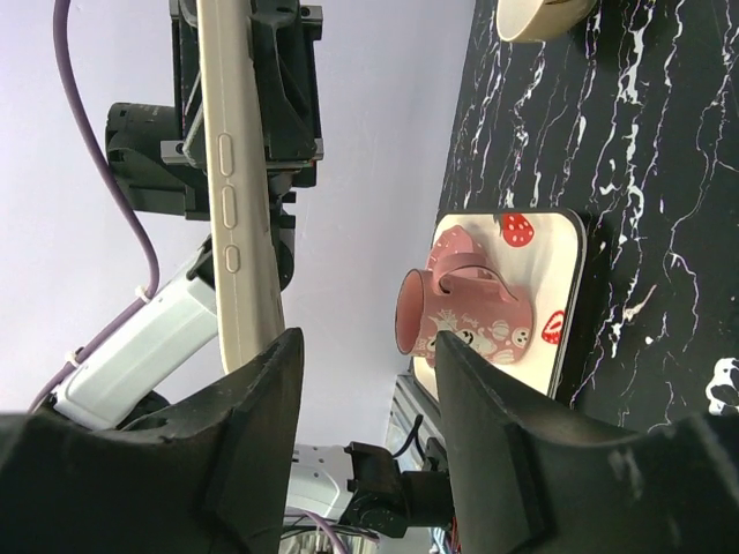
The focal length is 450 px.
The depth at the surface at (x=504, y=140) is 22.2 inches.
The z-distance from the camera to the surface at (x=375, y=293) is 31.9 inches.
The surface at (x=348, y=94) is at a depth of 29.3 inches.
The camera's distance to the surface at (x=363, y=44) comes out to 29.0 inches.
